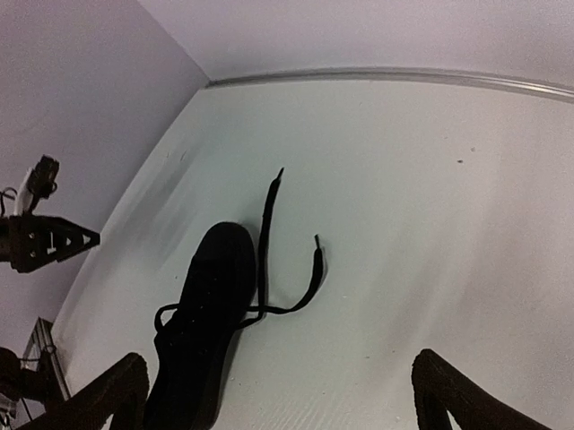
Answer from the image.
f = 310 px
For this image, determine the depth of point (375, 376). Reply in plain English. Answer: Approximately 8.8 inches.
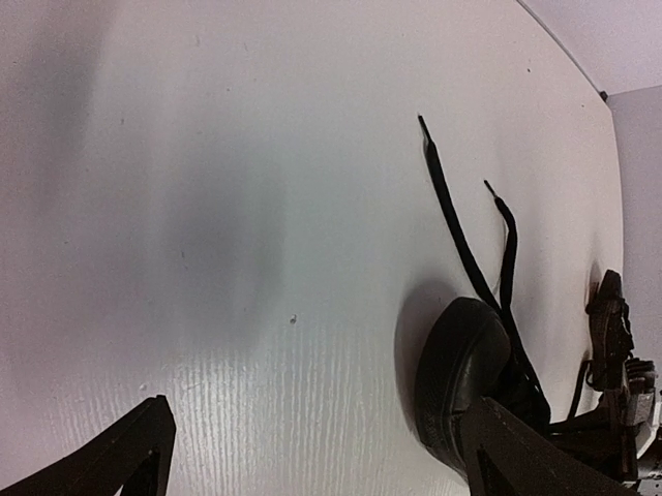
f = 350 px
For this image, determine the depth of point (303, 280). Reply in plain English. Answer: Approximately 6.9 inches.
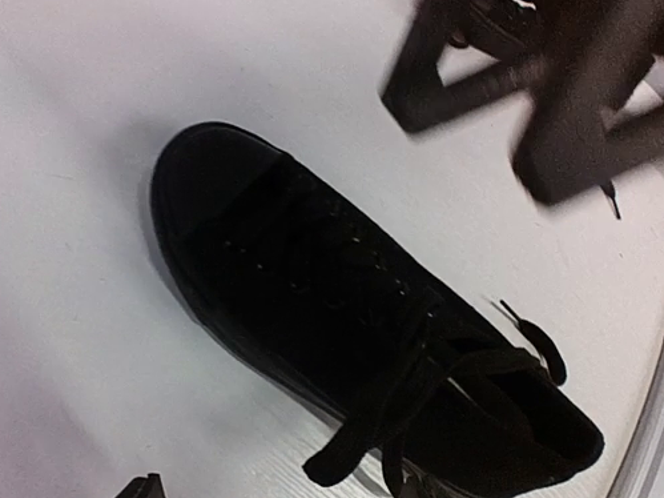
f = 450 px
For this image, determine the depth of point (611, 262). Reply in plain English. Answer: Approximately 12.3 inches.
